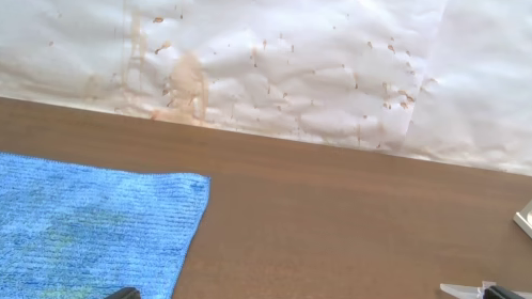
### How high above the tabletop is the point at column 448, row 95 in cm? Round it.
Approx. 12 centimeters

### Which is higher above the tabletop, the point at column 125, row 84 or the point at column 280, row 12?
The point at column 280, row 12

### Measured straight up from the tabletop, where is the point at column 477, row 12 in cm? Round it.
Approx. 26 centimeters

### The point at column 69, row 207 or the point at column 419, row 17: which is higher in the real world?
The point at column 419, row 17

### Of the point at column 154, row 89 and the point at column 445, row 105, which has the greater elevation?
The point at column 445, row 105

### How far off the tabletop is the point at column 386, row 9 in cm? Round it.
Approx. 24 centimeters

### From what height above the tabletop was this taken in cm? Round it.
Approx. 25 centimeters

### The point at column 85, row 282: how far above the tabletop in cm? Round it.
Approx. 0 centimeters

